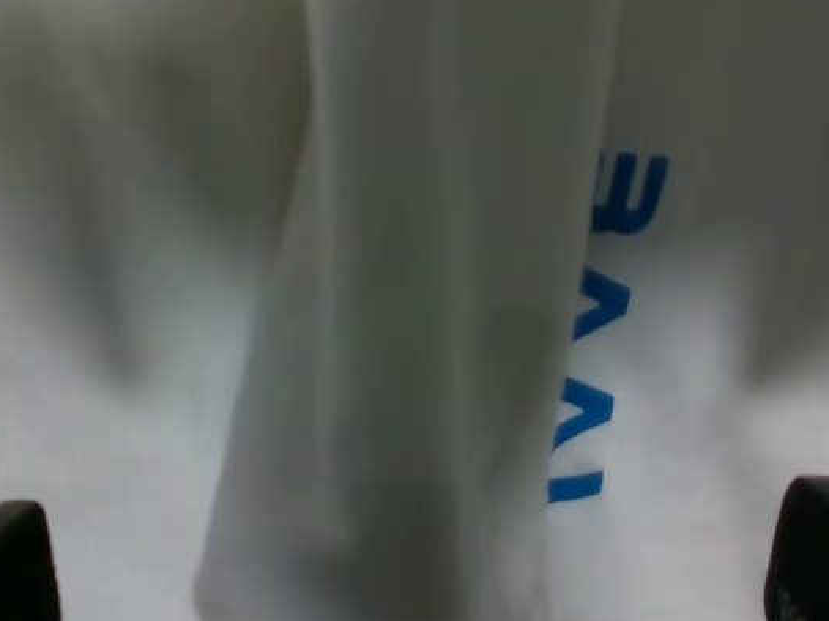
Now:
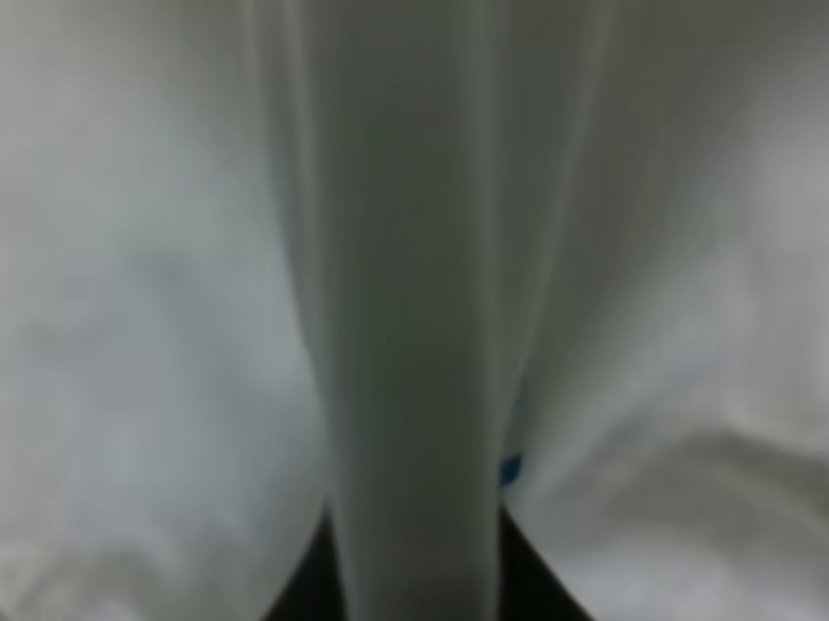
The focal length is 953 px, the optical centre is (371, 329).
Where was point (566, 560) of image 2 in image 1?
out of view
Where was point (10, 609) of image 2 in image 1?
out of view
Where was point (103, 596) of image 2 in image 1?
out of view
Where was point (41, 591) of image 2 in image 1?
out of view
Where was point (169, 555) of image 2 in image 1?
out of view
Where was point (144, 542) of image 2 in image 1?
out of view
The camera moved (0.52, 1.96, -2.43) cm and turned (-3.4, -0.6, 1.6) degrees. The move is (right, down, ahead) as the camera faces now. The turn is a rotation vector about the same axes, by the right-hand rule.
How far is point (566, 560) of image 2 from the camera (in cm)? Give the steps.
In image 1: out of view, so can't triangulate
Estimated depth ≈ 18.8 cm
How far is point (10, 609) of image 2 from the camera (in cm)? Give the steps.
In image 1: out of view, so can't triangulate
Estimated depth ≈ 19.9 cm
